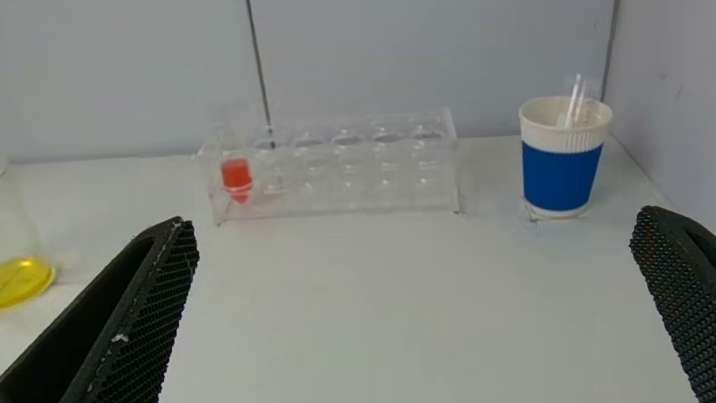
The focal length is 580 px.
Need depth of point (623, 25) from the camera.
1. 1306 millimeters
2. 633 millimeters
2
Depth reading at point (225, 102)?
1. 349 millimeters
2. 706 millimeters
2
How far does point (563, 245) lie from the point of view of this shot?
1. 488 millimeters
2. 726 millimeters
1
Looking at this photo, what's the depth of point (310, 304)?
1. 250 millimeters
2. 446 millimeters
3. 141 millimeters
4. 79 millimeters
2
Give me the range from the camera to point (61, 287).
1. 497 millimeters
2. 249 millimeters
1
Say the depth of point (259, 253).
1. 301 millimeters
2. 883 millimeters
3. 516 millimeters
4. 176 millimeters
3
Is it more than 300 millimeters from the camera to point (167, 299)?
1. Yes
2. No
2
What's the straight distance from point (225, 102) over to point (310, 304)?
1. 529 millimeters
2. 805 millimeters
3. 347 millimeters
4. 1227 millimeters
3
